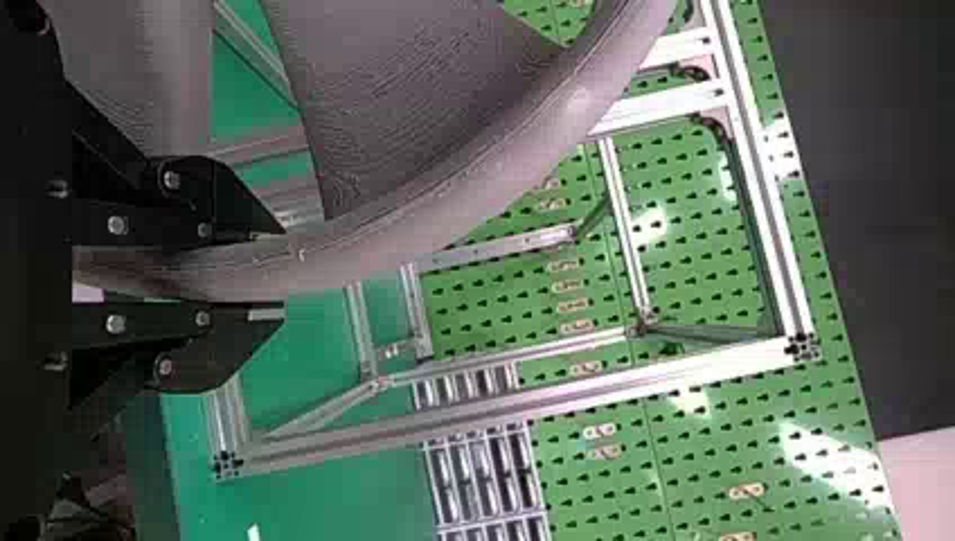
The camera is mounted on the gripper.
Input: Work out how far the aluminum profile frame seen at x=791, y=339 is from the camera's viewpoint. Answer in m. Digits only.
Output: 0.335
